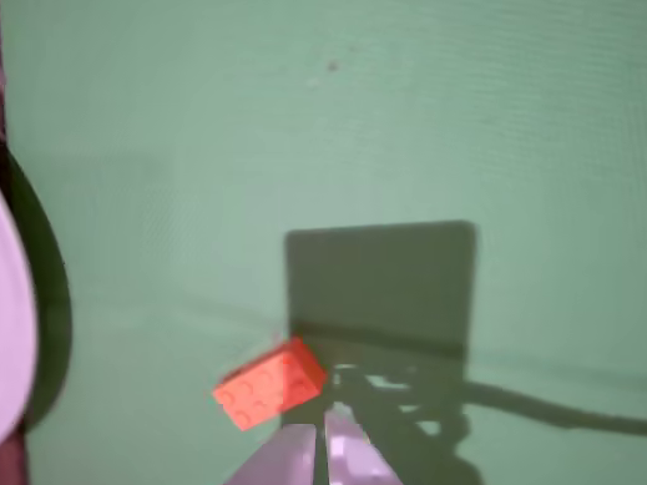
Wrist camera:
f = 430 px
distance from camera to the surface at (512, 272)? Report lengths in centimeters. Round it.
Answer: About 13 cm from the camera.
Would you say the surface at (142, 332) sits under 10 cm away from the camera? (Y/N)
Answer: N
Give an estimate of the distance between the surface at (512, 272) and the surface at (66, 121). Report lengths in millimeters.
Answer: It comes to 153 mm.
